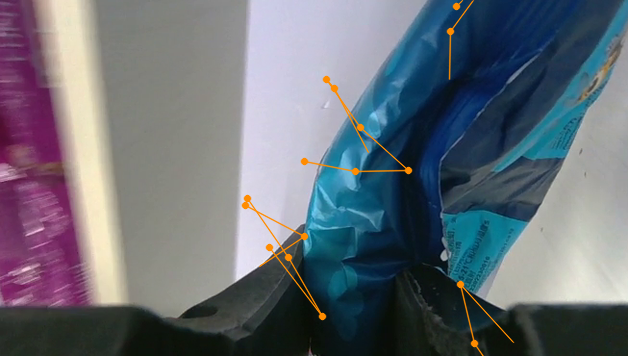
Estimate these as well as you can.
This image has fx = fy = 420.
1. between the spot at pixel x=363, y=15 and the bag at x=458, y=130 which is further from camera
the spot at pixel x=363, y=15
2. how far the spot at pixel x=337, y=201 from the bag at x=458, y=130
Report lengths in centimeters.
roughly 3.2 cm
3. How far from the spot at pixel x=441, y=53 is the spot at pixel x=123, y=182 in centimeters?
roughly 14.3 cm
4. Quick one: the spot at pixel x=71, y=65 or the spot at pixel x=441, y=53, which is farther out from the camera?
the spot at pixel x=71, y=65
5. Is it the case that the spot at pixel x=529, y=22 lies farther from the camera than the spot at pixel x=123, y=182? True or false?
false
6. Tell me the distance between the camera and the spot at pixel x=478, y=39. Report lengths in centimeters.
roughly 8.9 cm
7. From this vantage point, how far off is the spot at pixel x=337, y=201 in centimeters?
roughly 9.6 cm
